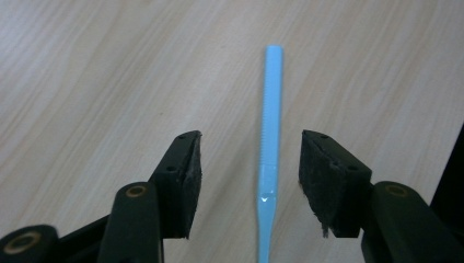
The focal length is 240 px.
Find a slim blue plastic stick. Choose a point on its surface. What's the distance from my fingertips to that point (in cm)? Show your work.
Where the fingertips would meet: pixel (252, 147), depth ≈ 11.4 cm
Slim blue plastic stick: pixel (266, 198), depth ≈ 15.0 cm
Ahead = object depth - fingertip depth = 15.0 - 11.4 = 3.6 cm
Right of the fingertips ≈ 1.2 cm
Down from the fingertips ≈ 3.5 cm
Total distance = √(ahead² + right² + down²) = √(3.6² + 1.2² + 3.5²) = 5.2 cm
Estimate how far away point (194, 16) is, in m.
0.17
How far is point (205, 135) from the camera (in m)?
0.16
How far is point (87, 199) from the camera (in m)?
0.15
